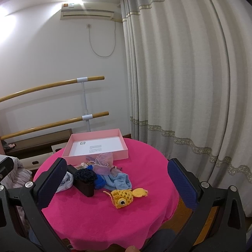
[request] At what distance from the camera does the yellow crocheted fish seen at x=124, y=195 appear? A rough figure will do. Reply in plain English.
[reply] That's 0.28 meters.
[request] For the black box seen at x=84, y=185 and the open pink box seen at x=96, y=148, which is farther from the camera? Reply in plain English.
[reply] The open pink box is the farther one.
[request] Would you say the light blue cloth seen at x=118, y=181 or the pink cloth seen at x=98, y=213 is farther from the camera? Reply in plain English.
[reply] That would be the light blue cloth.
